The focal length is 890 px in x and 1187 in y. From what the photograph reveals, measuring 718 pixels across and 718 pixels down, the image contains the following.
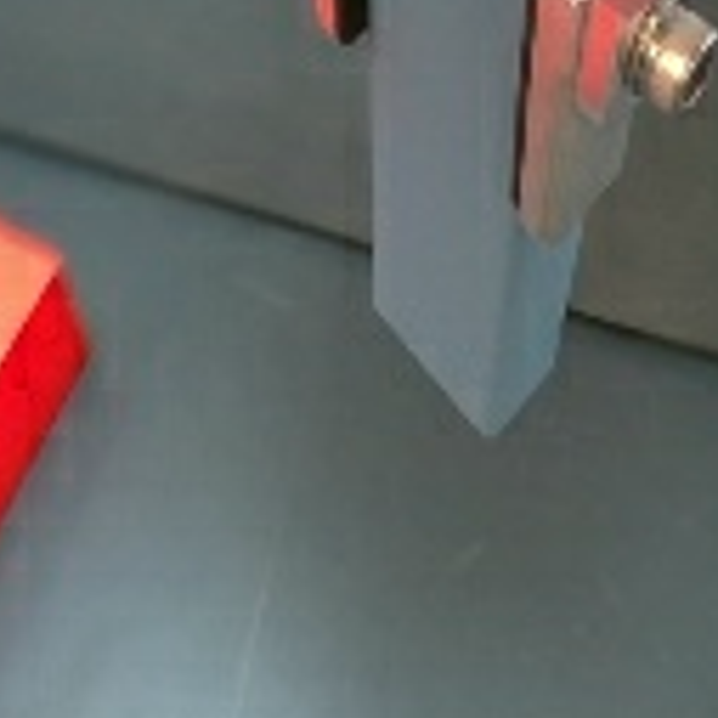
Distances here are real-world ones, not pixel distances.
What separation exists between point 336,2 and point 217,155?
262 mm

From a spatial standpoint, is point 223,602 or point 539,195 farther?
point 223,602

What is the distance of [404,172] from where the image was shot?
0.538 ft

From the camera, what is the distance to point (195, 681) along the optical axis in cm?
32.8

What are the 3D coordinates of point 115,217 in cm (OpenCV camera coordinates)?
(-11.0, -4.9, 40.5)

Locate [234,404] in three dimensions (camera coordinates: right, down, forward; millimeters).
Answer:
(-50, 13, 370)

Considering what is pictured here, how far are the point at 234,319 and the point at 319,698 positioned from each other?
12.6 centimetres

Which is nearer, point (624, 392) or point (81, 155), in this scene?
point (624, 392)

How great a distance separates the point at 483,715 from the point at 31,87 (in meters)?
0.285

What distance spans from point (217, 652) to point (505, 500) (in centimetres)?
11.8

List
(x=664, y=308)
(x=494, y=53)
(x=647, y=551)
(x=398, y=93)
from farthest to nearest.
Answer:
(x=664, y=308) > (x=647, y=551) > (x=398, y=93) > (x=494, y=53)

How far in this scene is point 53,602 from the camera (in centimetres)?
34.0

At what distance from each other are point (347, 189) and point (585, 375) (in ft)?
0.393

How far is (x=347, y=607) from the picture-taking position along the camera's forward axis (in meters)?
0.339

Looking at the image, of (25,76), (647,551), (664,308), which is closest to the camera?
(647,551)

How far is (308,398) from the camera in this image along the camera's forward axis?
0.371 metres

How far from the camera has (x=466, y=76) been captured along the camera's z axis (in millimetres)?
137

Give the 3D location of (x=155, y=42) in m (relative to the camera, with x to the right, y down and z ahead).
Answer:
(-0.090, -0.106, 0.390)

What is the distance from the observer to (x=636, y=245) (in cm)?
36.6

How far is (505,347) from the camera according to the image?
0.567 feet

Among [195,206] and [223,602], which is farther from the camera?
[195,206]

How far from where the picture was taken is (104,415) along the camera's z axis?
368mm

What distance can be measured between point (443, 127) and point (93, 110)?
29.5 cm
